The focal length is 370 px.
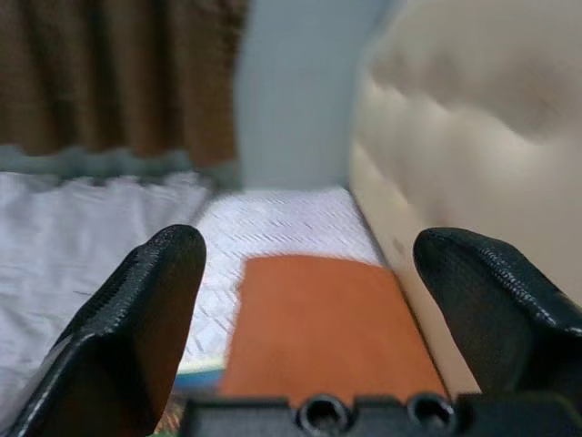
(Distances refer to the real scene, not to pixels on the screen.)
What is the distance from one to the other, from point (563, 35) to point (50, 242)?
32.83 inches

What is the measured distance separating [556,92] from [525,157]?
1.91 inches

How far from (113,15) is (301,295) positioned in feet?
2.515

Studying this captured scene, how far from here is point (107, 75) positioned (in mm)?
890

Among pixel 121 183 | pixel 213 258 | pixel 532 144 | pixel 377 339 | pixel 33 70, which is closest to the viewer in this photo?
pixel 532 144

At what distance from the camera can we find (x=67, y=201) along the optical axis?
35.04 inches

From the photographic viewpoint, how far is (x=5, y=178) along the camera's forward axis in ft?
3.295

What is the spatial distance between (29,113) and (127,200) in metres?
0.297

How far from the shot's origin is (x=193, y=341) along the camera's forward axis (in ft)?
1.668

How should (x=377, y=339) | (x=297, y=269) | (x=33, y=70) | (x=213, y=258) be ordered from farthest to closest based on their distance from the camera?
(x=33, y=70) > (x=213, y=258) > (x=297, y=269) > (x=377, y=339)

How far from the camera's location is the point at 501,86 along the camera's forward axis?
31.2 centimetres

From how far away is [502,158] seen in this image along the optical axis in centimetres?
30.6

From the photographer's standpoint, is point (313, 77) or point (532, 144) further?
point (313, 77)

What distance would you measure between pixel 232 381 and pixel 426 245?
30.9 cm

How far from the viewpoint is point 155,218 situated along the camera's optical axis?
2.654ft

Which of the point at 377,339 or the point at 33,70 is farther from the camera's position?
the point at 33,70

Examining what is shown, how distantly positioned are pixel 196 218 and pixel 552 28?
0.732 meters

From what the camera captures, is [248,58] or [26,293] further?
[248,58]

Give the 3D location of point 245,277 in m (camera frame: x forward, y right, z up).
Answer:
(0.519, -0.064, -0.086)

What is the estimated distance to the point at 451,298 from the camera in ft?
0.288

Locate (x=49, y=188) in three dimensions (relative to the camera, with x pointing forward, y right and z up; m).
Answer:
(0.968, -0.639, 0.072)

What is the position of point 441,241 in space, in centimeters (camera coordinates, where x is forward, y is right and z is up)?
(9.3, 3.8, -0.6)

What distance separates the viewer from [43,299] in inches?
22.41
